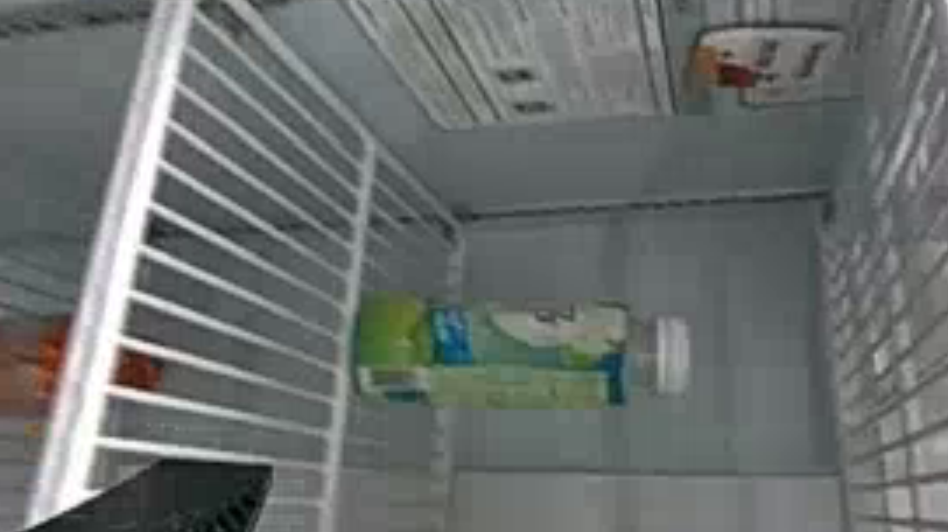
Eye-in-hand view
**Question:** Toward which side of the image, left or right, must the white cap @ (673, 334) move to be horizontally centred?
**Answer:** left

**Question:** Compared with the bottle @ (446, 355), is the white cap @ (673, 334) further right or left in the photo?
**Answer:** right

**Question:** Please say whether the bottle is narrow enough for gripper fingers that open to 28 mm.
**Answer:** no

